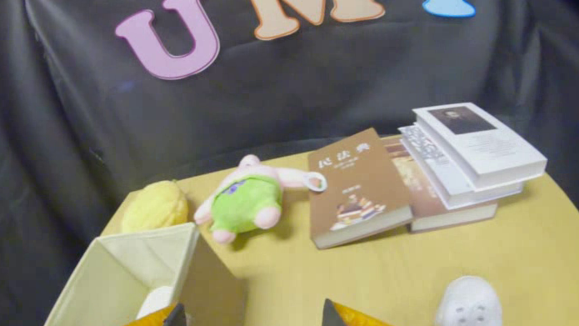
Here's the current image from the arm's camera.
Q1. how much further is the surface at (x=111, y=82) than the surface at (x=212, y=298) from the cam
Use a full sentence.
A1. With the surface at (x=212, y=298) set to zero depth, the surface at (x=111, y=82) sits at 46.1 centimeters.

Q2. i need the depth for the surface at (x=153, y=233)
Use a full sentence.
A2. The distance between the camera and the surface at (x=153, y=233) comes out to 31.2 centimeters.

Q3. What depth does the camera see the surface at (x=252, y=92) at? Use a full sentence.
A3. Along the camera's viewing axis, the surface at (x=252, y=92) is 78.1 centimeters out.

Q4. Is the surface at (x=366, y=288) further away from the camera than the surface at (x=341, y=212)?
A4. nope

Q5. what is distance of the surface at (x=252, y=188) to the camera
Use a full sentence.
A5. From the look of it, the surface at (x=252, y=188) is 45.9 centimeters from the camera.

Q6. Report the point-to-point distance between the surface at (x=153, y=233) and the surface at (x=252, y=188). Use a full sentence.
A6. In the real scene, the surface at (x=153, y=233) and the surface at (x=252, y=188) are separated by 19.2 centimeters, point to point.

